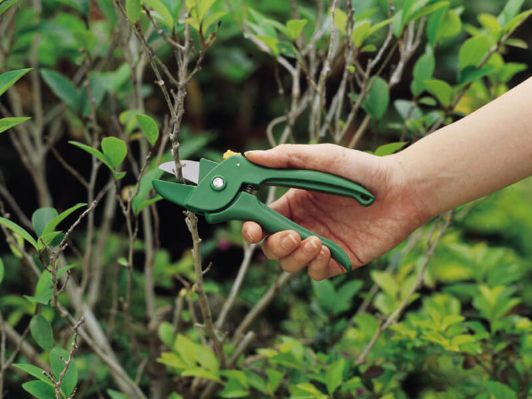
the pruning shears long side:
185 mm
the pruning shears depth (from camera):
630 mm
